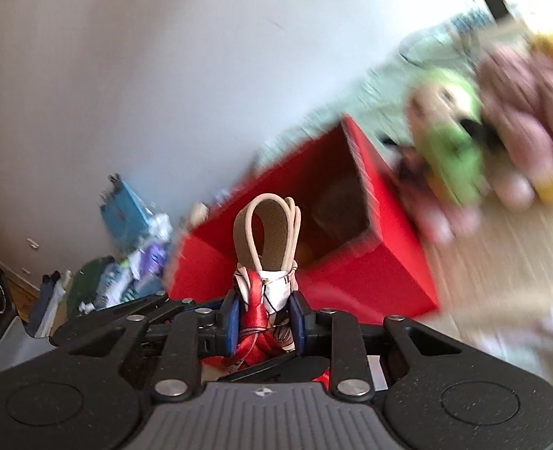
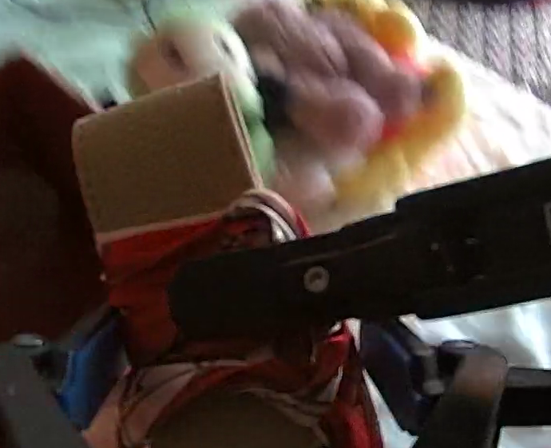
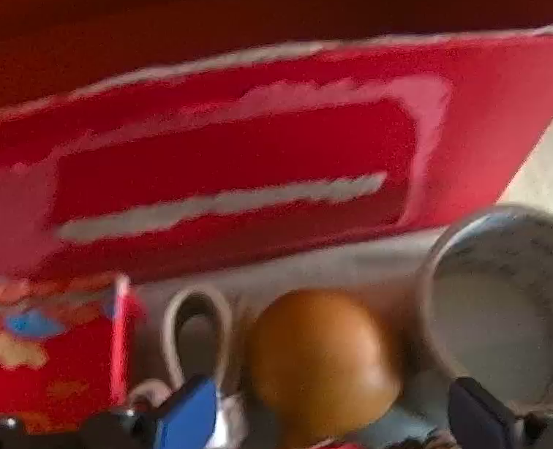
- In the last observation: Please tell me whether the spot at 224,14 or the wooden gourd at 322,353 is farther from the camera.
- The spot at 224,14.
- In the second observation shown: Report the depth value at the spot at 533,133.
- 510 mm.
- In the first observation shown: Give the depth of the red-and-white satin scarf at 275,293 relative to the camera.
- 129 mm.
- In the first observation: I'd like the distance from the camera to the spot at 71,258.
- 1431 mm.
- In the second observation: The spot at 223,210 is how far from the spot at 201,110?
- 23 mm.
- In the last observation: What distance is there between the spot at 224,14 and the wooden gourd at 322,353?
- 217 mm.
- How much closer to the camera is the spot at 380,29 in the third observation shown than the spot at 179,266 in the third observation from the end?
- 126 mm.
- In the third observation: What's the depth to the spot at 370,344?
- 187 mm.
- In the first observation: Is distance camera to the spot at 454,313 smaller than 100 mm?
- No.
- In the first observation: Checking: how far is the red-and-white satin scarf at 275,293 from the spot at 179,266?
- 328 mm.
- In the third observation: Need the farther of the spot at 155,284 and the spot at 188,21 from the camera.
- The spot at 188,21.
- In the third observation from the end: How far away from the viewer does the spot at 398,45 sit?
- 590 mm.
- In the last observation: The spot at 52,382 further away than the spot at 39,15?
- No.
